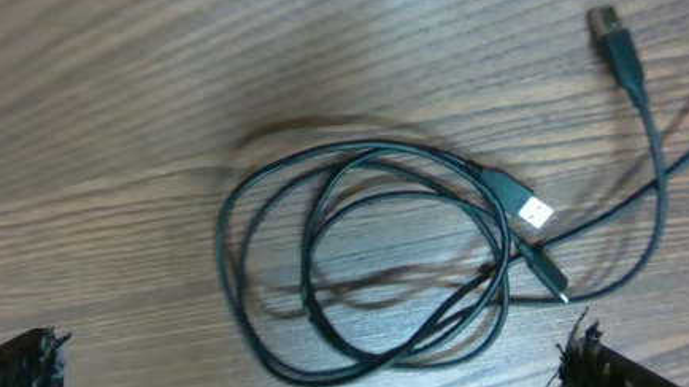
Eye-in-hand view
What distance separates the point at (48, 306) from the camera? 0.314 m
How much distance separates the camera from the point at (234, 18)? 0.258 m
need distance the point at (48, 306) to the point at (415, 187) 0.238 m
